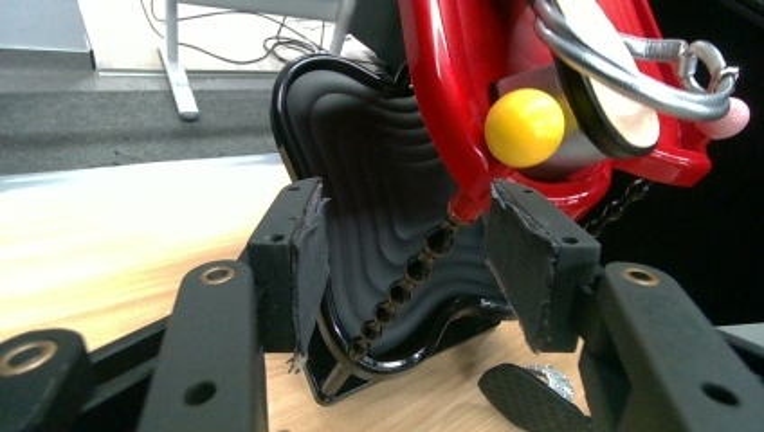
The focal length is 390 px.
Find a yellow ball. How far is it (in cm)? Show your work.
Pixel: (527, 117)
Opposite edges: (485, 127), (563, 127)
Size in the image = 563 - 485 = 78 px
Real size ≈ 3.0 cm
Distance from the camera = focal length × real size / size in the image = 390 × 3.0 / 78 = 15.0 cm
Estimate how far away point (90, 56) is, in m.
1.41
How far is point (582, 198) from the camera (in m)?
0.19
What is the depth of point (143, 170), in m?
1.26
